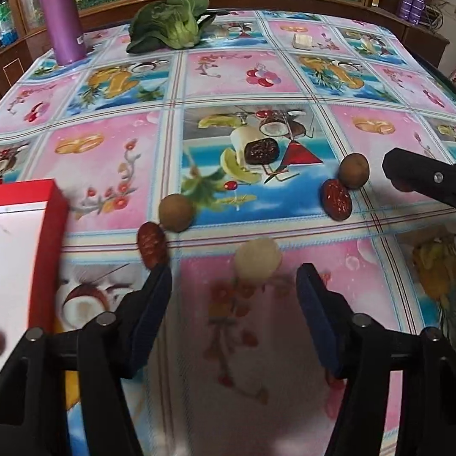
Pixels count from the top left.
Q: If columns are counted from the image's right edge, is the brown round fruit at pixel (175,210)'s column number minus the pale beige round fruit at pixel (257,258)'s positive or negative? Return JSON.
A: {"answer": "positive"}
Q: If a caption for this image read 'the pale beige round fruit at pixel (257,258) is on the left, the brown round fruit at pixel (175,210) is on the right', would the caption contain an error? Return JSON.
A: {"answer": "yes"}
